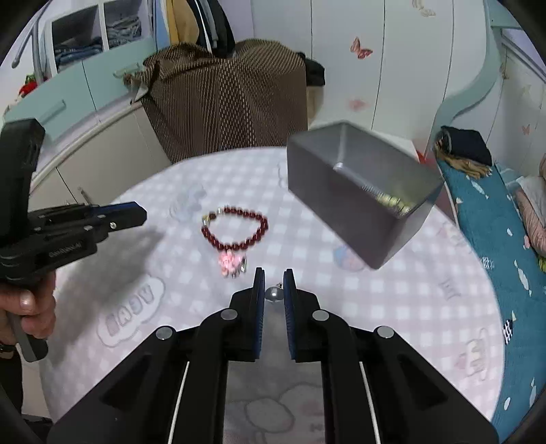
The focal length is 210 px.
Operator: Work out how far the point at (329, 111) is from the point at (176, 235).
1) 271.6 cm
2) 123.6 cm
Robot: 2) 123.6 cm
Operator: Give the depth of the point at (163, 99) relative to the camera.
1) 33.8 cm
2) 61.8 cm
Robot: 2) 61.8 cm
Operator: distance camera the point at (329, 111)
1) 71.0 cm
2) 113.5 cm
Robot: 2) 113.5 cm
